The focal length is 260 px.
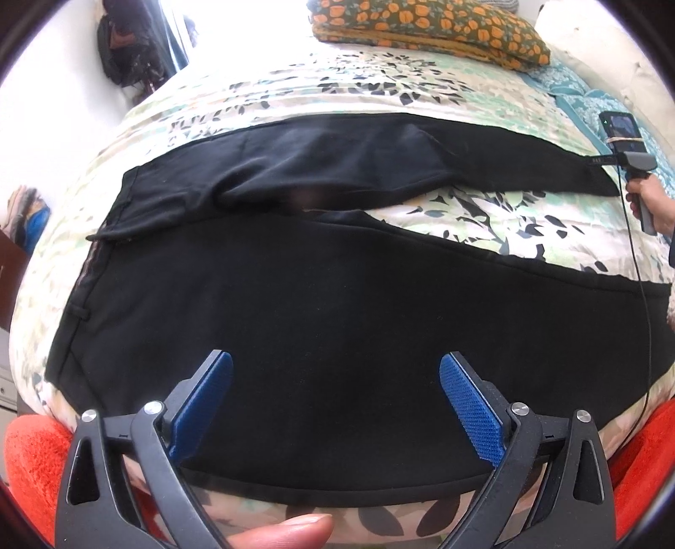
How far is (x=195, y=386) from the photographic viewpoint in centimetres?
7.8

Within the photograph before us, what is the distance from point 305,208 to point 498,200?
0.743 ft

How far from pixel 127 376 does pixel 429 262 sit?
0.27 meters

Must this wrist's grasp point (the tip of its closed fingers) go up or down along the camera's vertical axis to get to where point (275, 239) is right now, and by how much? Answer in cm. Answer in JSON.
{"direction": "up", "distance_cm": 6.8}

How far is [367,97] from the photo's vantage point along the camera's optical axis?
38.9cm

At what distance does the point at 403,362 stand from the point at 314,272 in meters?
0.09

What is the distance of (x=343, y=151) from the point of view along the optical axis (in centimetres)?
28.5

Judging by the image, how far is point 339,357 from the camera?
0.550 ft

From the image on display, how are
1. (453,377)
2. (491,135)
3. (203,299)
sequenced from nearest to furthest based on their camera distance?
(453,377), (203,299), (491,135)

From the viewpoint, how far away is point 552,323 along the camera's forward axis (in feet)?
0.55

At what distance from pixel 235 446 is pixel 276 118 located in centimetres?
43.0

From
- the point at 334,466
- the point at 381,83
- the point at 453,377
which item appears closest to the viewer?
the point at 453,377

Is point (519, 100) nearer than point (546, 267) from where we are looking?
No

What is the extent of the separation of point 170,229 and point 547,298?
0.37 metres

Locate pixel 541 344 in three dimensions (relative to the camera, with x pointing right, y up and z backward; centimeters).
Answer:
(17.2, -5.4, -16.1)

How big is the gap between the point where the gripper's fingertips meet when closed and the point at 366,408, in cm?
5.6

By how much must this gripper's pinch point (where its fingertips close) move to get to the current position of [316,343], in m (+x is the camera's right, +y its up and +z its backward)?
(-0.011, -0.008, -0.042)

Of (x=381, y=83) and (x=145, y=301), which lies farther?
(x=381, y=83)

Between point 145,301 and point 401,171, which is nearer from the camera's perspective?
point 145,301

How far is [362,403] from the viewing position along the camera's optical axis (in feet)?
0.50

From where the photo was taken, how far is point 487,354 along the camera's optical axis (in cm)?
16.2

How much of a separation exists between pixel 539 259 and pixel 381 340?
0.636ft

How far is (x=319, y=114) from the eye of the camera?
0.35m

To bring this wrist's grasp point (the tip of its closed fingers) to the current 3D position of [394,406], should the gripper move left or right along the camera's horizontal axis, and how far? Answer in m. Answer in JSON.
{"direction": "right", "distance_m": 0.039}

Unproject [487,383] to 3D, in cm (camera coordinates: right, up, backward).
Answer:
(5.7, -3.8, -7.9)

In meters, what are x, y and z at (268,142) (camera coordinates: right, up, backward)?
(-0.086, 0.181, -0.305)

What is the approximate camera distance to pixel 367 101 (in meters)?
0.38
